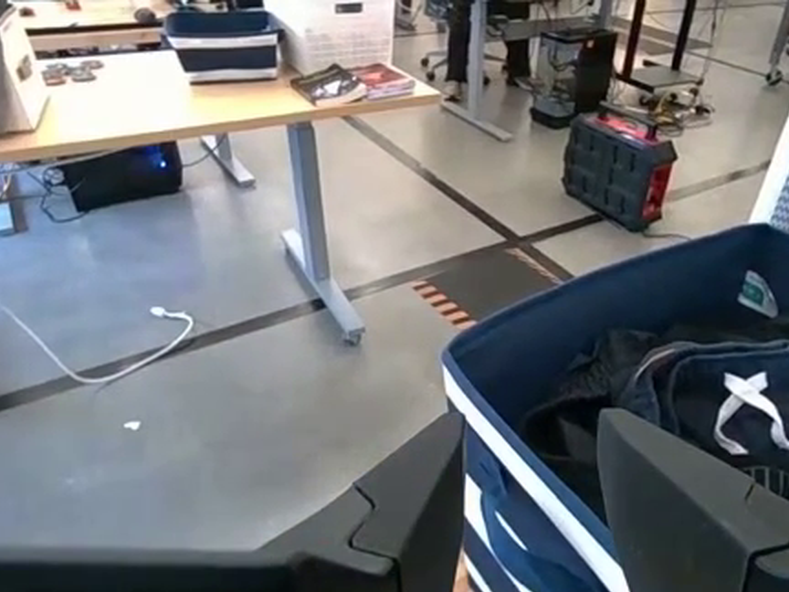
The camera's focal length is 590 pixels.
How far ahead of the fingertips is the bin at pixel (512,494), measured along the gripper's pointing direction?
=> 7.3 inches along the approach axis.
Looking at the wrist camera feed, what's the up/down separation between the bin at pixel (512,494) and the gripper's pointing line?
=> It's 5.6 inches down.
